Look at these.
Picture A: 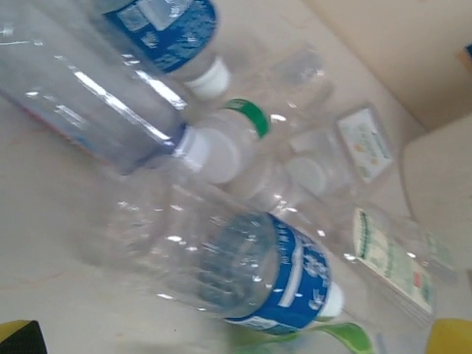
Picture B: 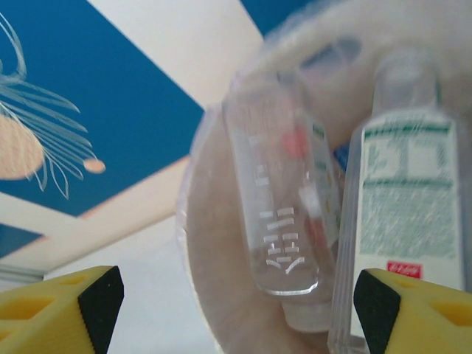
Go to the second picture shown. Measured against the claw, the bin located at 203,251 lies left.
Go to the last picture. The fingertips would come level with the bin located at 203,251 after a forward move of 83 mm.
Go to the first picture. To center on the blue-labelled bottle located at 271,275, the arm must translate right.
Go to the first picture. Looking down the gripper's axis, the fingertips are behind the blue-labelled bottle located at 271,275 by 85 mm.
